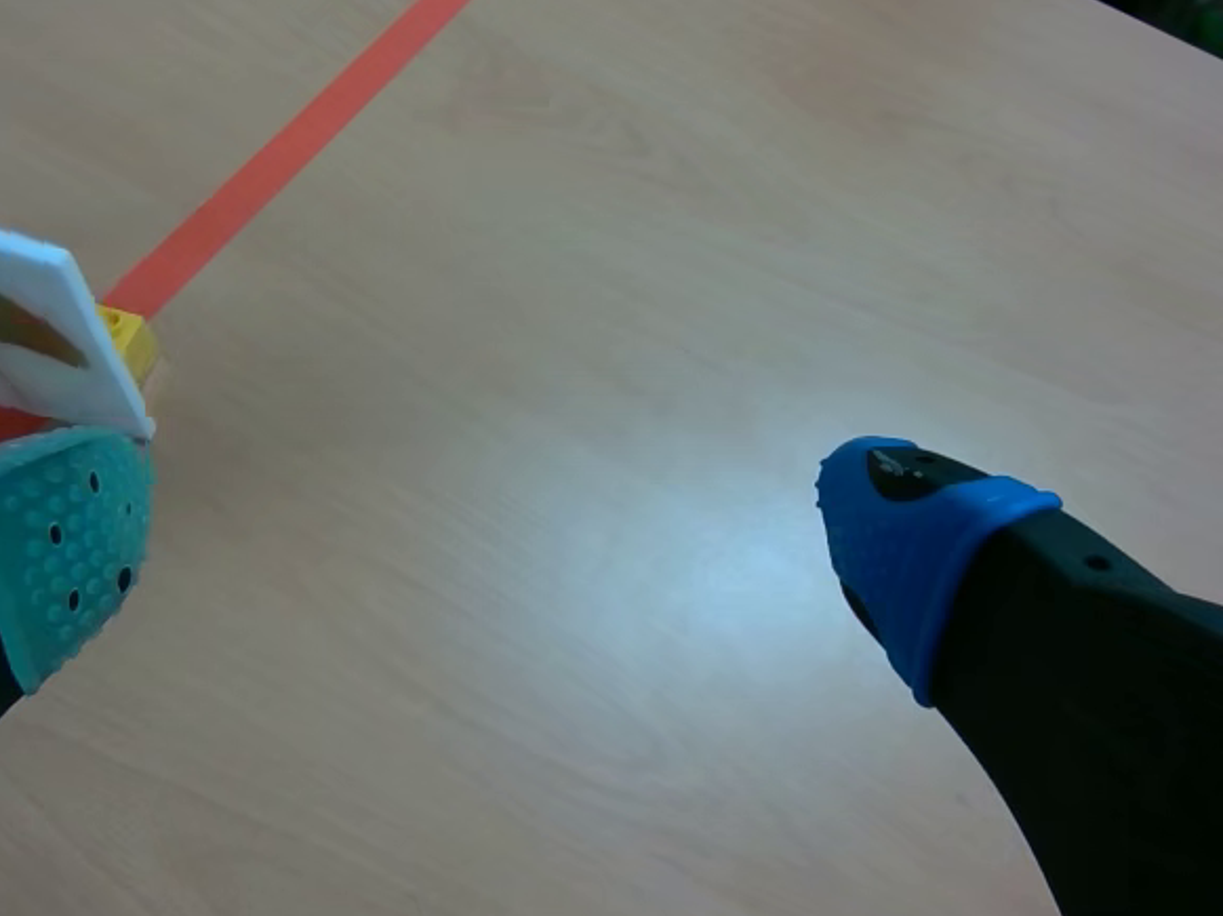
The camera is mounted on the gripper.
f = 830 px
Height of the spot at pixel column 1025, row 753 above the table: 0.208 m.
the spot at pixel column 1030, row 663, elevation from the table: 0.214 m.
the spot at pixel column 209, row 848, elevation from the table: 0.000 m.
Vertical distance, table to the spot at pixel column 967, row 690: 0.202 m.
